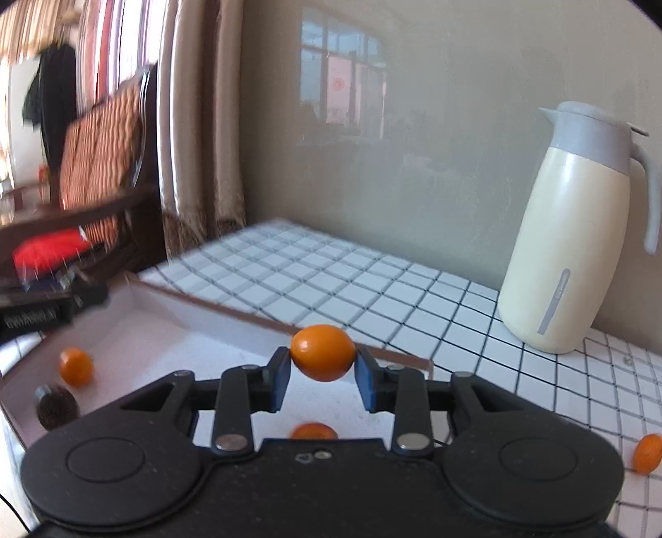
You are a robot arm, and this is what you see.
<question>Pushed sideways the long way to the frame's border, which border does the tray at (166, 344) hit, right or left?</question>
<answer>Right</answer>
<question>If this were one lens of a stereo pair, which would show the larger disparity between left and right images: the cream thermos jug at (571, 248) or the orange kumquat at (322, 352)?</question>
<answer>The orange kumquat</answer>
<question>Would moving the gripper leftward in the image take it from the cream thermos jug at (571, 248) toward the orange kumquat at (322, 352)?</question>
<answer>Yes</answer>
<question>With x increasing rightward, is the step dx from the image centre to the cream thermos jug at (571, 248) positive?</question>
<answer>Yes</answer>
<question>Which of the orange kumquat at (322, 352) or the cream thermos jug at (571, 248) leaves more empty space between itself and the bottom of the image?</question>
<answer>The cream thermos jug</answer>
